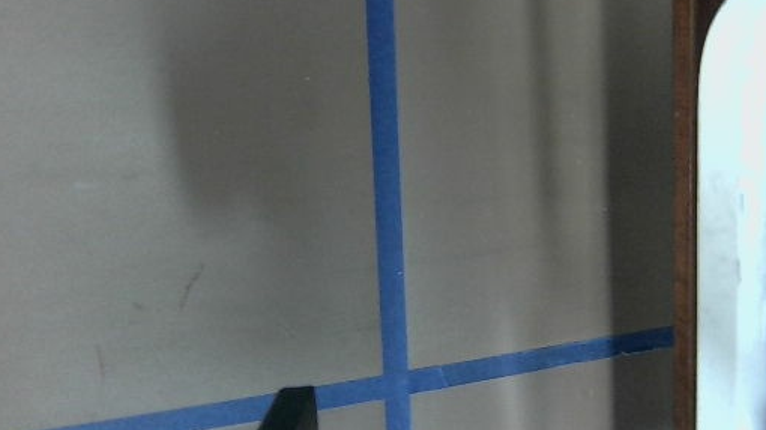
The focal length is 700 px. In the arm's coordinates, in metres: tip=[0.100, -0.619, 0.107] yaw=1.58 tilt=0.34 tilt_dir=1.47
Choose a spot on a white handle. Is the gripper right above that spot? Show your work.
White handle: at (757, 24)
Going straight down, the gripper lands at: (405, 258)
Gap right in the picture: about 0.037 m
Gap up in the picture: about 0.083 m
Picture right, in the arm's axes = (cos(yaw), sin(yaw)) = (cos(1.58), sin(1.58)) = (-0.009, 1.000)
Picture up, in the arm's axes = (-sin(yaw), cos(yaw)) = (-1.000, -0.009)
Move = gap right * picture right + gap up * picture up = 0.037 * (-0.009, 1.000) + 0.083 * (-1.000, -0.009) = (-0.083, 0.036) m
Goal = tip + move = (0.100, -0.619) + (-0.083, 0.036) = (0.017, -0.583) m
Distance to move = sqrt((-0.083)^2 + 0.036^2) = 0.090 m
Lined up (within 0.02 m)? 0.090 >= 0.02, so no
